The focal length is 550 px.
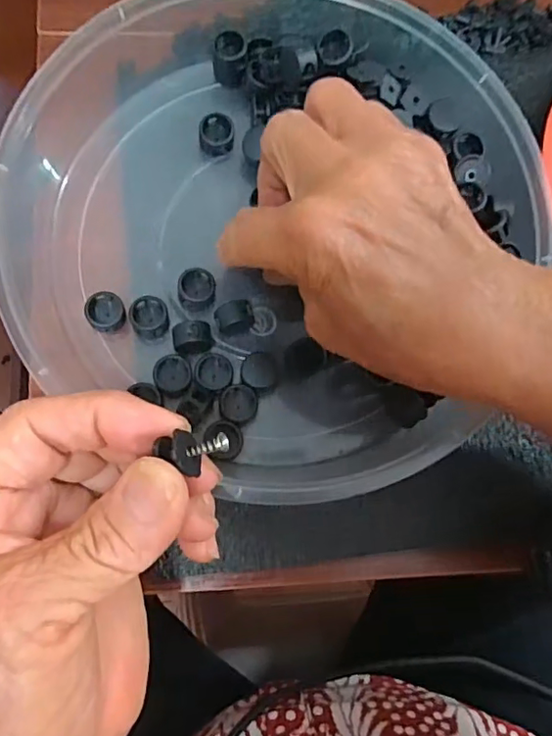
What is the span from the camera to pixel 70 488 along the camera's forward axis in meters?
0.173

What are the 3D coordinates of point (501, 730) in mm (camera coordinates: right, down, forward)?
(127, 203, 302)

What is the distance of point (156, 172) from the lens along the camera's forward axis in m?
0.276

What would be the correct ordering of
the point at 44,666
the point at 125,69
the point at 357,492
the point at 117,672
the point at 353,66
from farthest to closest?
the point at 125,69 → the point at 353,66 → the point at 357,492 → the point at 117,672 → the point at 44,666

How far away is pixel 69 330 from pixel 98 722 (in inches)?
6.33

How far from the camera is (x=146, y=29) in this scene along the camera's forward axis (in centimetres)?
30.7

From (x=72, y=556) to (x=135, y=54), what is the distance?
272mm

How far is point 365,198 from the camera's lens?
0.174 metres

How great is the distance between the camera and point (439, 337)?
0.573ft

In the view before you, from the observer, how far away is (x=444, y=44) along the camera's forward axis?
0.265m

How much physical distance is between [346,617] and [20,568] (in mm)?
363

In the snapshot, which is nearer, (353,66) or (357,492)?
(357,492)

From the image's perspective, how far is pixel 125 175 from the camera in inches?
10.77

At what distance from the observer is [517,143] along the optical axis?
256 millimetres

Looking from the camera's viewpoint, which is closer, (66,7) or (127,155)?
(127,155)

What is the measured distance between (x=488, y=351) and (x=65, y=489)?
0.139m

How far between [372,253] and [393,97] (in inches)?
5.41

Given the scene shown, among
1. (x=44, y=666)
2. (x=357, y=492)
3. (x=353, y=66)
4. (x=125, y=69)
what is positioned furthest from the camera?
(x=125, y=69)

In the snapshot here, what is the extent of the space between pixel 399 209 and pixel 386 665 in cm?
35.4

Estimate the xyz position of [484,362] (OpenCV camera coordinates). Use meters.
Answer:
(0.065, -0.002, 0.173)

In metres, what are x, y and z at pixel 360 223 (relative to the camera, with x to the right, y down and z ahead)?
(0.026, -0.044, 0.172)

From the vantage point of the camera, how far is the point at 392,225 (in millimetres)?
175

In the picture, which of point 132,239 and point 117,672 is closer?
point 117,672
